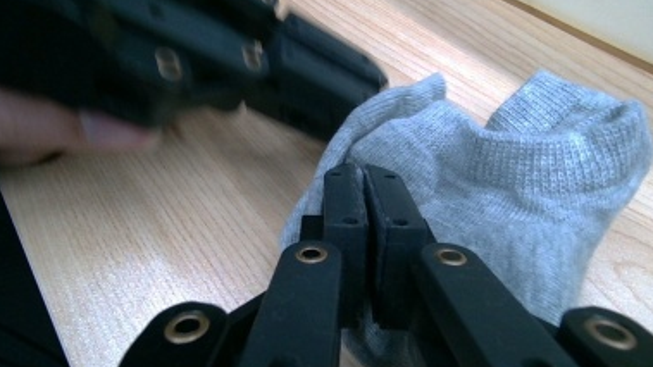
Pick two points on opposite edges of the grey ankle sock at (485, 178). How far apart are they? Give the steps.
Physical size ≈ 6.5 cm
Edge pixels: (336, 136), (614, 216)
Size in the image = √((614 − 336)² + (216 − 136)²) = 289 px
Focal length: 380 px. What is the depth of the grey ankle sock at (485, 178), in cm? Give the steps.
Depth = focal length × physical size ÷ size in the image = 380 × 6.5 ÷ 289 = 8.5 cm
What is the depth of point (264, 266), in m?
0.12
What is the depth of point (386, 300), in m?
0.07
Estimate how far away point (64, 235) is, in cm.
12.6
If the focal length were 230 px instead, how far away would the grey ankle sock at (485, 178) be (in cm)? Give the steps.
Depth = focal length × physical size ÷ size in the image = 230 × 6.5 ÷ 289 = 5.2 cm
